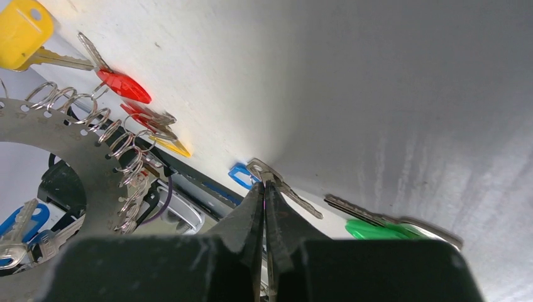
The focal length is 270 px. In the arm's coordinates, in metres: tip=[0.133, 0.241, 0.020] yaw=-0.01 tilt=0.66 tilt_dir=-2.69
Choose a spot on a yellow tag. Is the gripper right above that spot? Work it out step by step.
Yellow tag: pixel (26, 22)
Going straight down, the gripper lands at: (271, 176)
Error right in the picture ≈ -0.148 m
Error up in the picture ≈ 0.041 m
Picture right, in the arm's axes = (cos(yaw), sin(yaw)) = (cos(-0.01), sin(-0.01)) = (1.000, -0.010)
Picture up, in the arm's axes = (-sin(yaw), cos(yaw)) = (0.010, 1.000)
Move = error right · picture right + error up · picture up = -0.148 · (1.000, -0.010) + 0.041 · (0.010, 1.000) = (-0.148, 0.042) m
Target = tip + move = (0.133, 0.241) + (-0.148, 0.042) = (-0.015, 0.283) m
Length of the move = √((-0.148)² + 0.042²) = 0.154 m
Lined up (within 0.02 m)? 0.154 ≥ 0.02, so no
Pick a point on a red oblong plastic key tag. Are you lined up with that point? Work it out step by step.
Red oblong plastic key tag: pixel (120, 83)
Going straight down, the gripper lands at: (271, 176)
Error right in the picture ≈ -0.105 m
Error up in the picture ≈ 0.013 m
Picture right, in the arm's axes = (cos(yaw), sin(yaw)) = (cos(-0.01), sin(-0.01)) = (1.000, -0.010)
Picture up, in the arm's axes = (-sin(yaw), cos(yaw)) = (0.010, 1.000)
Move = error right · picture right + error up · picture up = -0.105 · (1.000, -0.010) + 0.013 · (0.010, 1.000) = (-0.105, 0.014) m
Target = tip + move = (0.133, 0.241) + (-0.105, 0.014) = (0.028, 0.255) m
Length of the move = √((-0.105)² + 0.014²) = 0.106 m
Lined up (within 0.02 m)? 0.106 ≥ 0.02, so no
